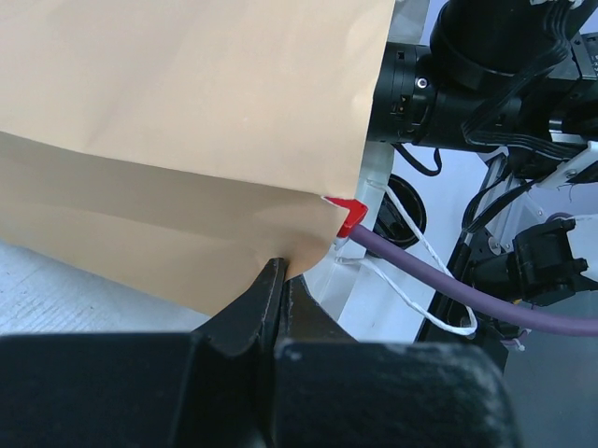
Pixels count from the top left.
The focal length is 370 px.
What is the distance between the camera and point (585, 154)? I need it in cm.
Its depth is about 19.6 centimetres.
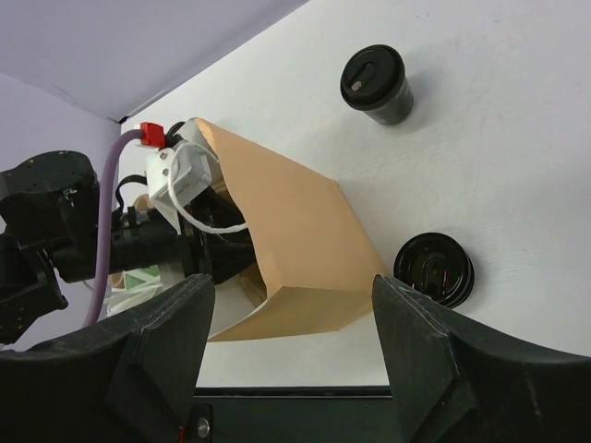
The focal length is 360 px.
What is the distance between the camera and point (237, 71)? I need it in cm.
Its depth is about 78.9 centimetres.
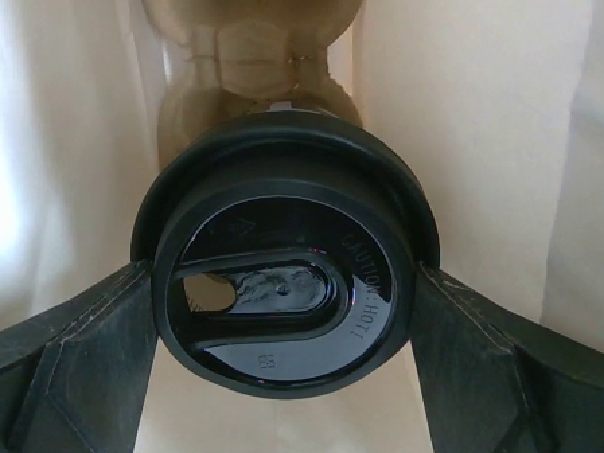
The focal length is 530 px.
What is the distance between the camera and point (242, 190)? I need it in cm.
Its depth is about 12.3 centimetres.
